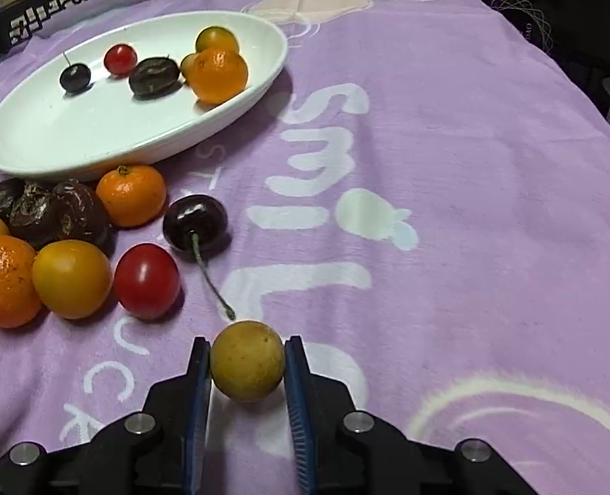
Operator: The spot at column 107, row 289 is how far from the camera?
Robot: around 6.1 inches
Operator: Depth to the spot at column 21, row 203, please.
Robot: around 7.1 inches
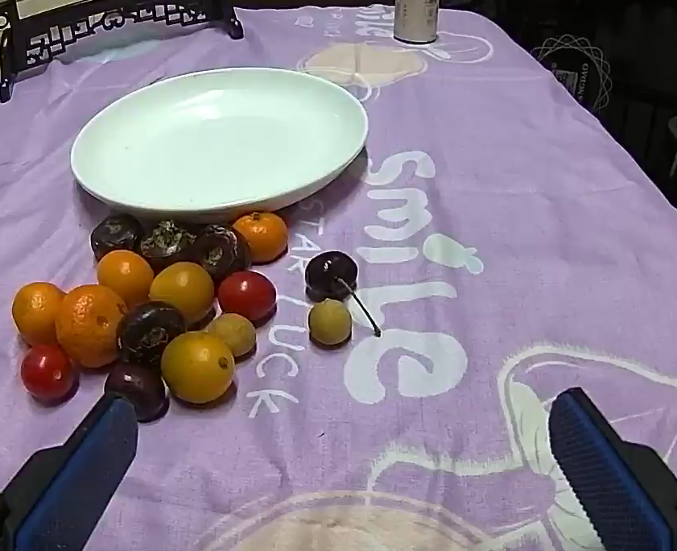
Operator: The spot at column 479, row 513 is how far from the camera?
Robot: around 7.7 inches
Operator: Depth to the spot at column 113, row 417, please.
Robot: around 3.8 inches
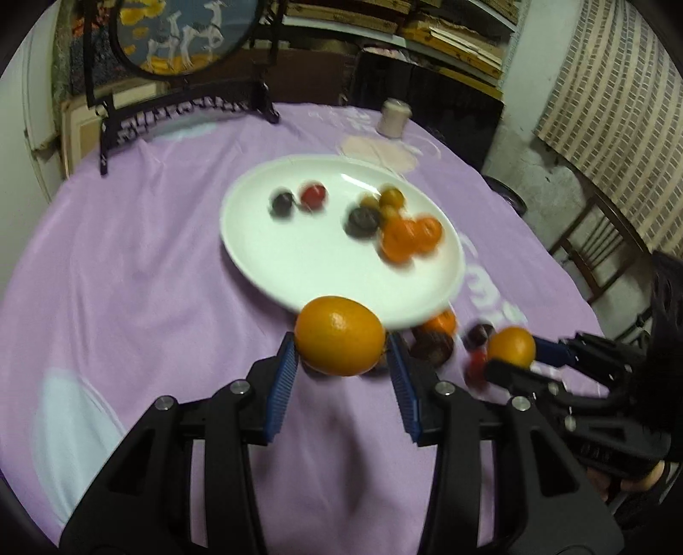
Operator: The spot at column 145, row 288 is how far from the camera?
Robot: around 7.5 inches
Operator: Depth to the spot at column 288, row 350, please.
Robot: around 4.0 inches
